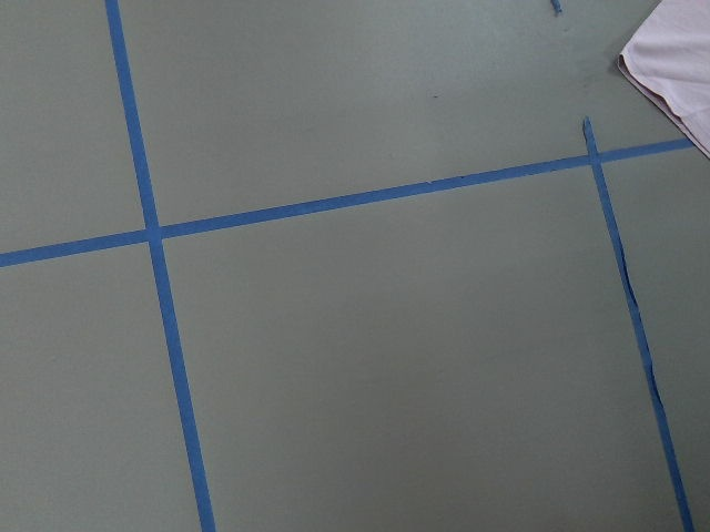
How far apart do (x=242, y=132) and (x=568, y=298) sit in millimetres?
319

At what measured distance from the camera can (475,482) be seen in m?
0.428

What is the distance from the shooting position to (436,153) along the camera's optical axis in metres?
0.457

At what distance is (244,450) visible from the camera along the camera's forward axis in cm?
39.8

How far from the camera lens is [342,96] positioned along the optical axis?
1.466 feet

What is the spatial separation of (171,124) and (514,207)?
11.88 inches

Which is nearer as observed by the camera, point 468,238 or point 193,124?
point 193,124

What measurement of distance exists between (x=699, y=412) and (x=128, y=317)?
0.507 m

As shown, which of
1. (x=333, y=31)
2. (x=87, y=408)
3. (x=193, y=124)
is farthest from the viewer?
(x=333, y=31)

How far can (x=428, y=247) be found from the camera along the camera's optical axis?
0.445 metres

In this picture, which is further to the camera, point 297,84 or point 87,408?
point 297,84

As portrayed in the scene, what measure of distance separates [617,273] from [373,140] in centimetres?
25.6

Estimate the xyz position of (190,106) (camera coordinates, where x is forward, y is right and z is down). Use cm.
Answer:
(42.2, -13.5, -13.3)

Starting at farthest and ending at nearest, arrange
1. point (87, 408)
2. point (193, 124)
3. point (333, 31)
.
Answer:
point (333, 31) → point (193, 124) → point (87, 408)

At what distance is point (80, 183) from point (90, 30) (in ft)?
0.416

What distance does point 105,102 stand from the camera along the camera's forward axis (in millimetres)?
409

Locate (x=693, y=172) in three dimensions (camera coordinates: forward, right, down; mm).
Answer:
(505, 332, -95)

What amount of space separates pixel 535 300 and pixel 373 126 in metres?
0.209

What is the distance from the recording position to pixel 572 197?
1.564ft

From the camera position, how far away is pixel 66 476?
14.72 inches

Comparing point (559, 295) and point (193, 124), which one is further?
point (559, 295)

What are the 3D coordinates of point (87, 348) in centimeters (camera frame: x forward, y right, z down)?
(38.6, -20.1, 6.0)

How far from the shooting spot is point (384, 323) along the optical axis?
1.411 feet
